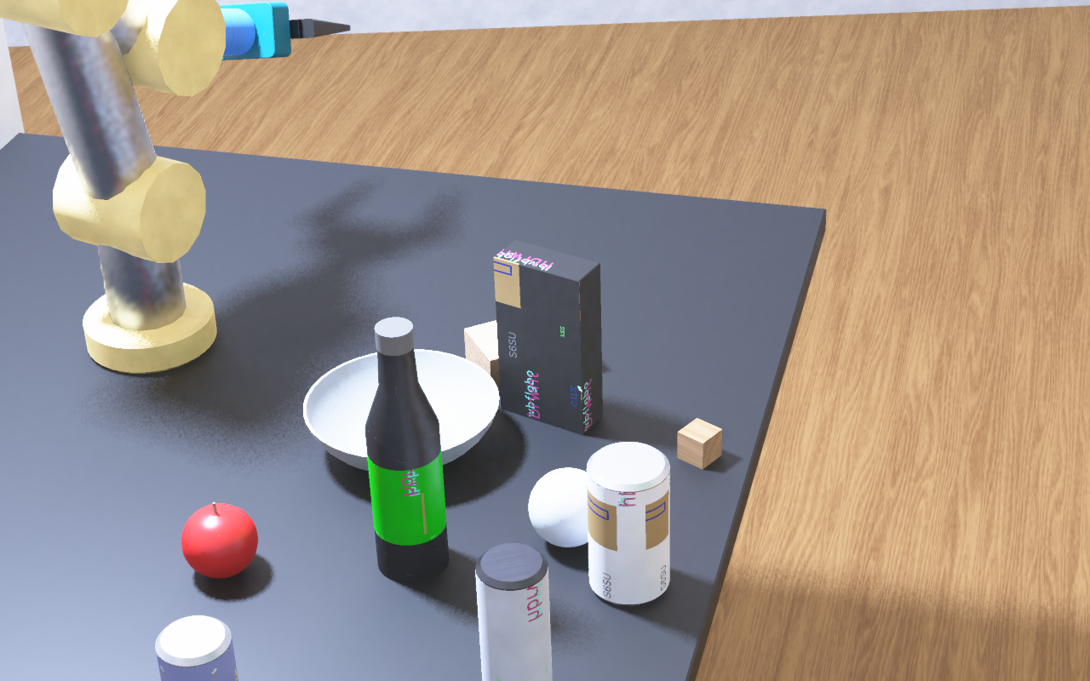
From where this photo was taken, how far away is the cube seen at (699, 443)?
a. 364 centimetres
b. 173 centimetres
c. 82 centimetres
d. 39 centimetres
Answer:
b
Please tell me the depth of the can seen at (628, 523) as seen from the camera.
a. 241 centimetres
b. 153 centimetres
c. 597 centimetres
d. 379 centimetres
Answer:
b
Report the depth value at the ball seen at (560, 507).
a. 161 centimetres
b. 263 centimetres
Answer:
a
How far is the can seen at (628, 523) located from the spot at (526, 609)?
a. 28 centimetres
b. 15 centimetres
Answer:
b
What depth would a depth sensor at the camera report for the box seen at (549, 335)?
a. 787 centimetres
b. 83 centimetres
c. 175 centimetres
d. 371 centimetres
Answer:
c
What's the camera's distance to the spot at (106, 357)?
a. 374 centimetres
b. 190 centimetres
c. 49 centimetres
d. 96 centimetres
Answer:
b
